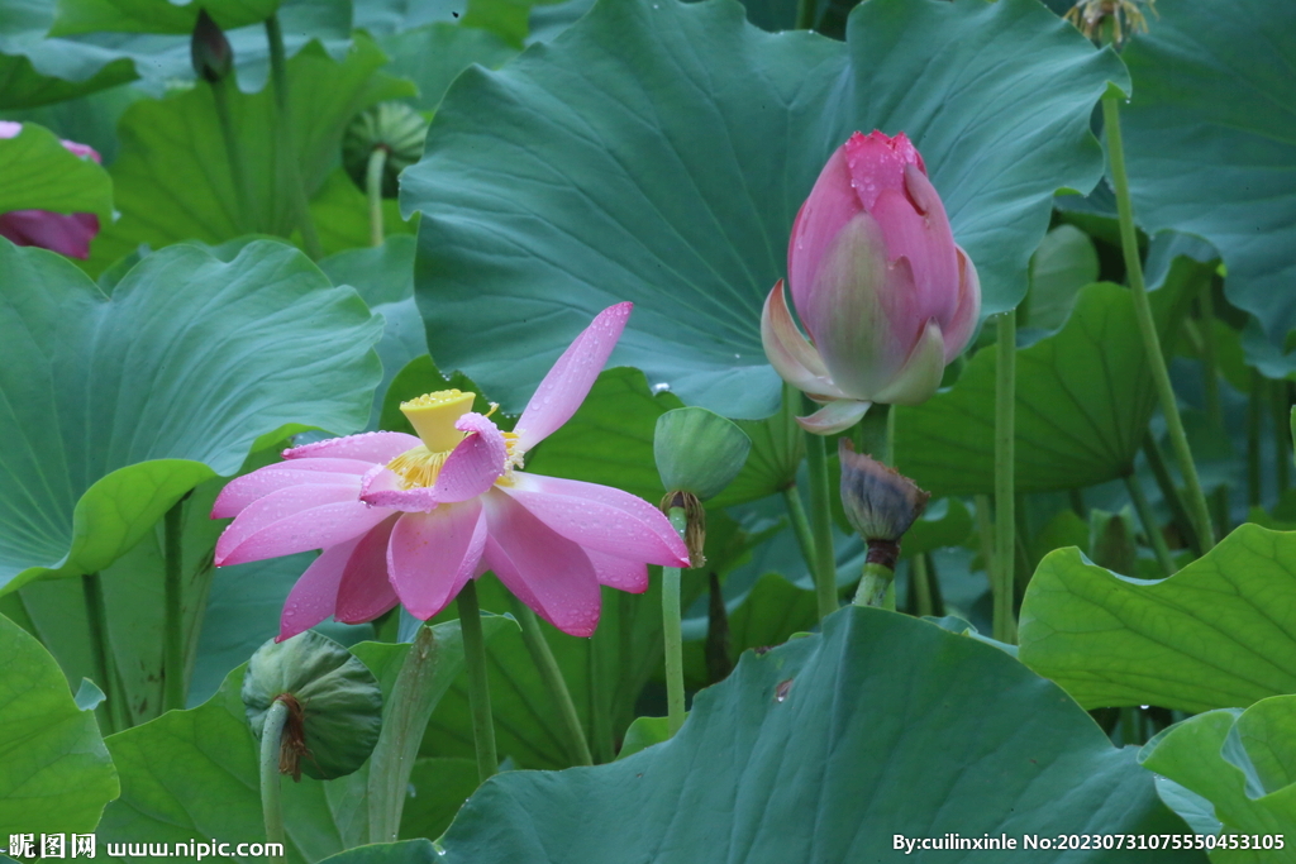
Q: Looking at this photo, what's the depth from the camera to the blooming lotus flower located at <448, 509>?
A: Somewhere near 81.4 centimetres.
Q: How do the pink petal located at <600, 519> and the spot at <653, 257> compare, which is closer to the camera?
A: The closer one is the pink petal located at <600, 519>.
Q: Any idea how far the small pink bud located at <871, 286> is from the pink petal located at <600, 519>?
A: ~17.2 centimetres
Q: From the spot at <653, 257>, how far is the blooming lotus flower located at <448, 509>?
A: Somewhere around 40.5 centimetres.
